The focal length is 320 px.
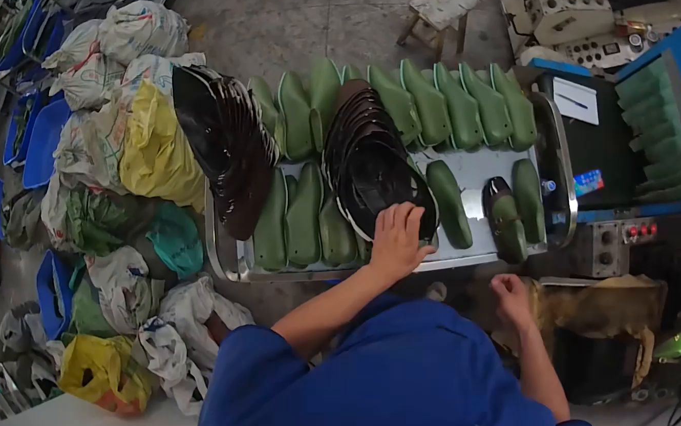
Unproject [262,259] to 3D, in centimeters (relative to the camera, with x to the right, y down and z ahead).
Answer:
(-18.8, 11.2, 73.4)

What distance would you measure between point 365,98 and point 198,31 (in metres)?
1.841

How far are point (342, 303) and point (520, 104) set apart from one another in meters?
0.668

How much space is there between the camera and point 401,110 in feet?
2.352

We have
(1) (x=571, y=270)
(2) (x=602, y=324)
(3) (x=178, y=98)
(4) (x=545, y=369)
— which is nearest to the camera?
(4) (x=545, y=369)

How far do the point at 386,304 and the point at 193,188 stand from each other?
3.956 ft

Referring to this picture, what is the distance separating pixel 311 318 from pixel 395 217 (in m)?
0.251

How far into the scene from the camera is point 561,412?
36.8 cm

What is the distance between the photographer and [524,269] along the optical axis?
1379 mm

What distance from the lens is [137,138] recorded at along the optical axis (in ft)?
3.348

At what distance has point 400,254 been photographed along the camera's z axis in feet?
1.951

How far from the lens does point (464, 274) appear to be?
5.352 feet

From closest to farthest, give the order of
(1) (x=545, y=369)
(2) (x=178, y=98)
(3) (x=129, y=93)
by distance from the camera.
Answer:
(1) (x=545, y=369) < (2) (x=178, y=98) < (3) (x=129, y=93)

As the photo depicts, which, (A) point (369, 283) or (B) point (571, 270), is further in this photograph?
(B) point (571, 270)

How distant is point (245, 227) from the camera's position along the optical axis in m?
0.711

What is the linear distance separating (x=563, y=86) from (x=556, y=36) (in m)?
0.410

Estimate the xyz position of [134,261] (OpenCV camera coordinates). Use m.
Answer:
(-1.185, 0.302, 1.503)

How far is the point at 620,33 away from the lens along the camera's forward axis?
0.811m

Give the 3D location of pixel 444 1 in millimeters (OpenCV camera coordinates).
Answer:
(464, -1009, 1195)

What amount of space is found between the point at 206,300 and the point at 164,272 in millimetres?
368

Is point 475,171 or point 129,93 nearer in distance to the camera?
point 475,171

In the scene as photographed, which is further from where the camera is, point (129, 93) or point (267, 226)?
point (129, 93)

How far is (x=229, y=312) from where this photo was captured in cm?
138.3
